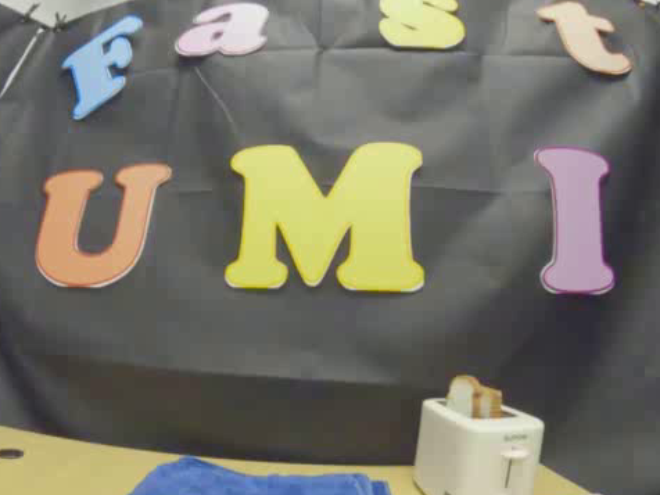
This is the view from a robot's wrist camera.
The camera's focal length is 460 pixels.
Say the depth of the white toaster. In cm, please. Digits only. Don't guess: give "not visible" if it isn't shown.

49.1

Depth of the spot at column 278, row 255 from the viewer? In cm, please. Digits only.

83.7

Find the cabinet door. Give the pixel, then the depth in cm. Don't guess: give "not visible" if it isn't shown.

not visible

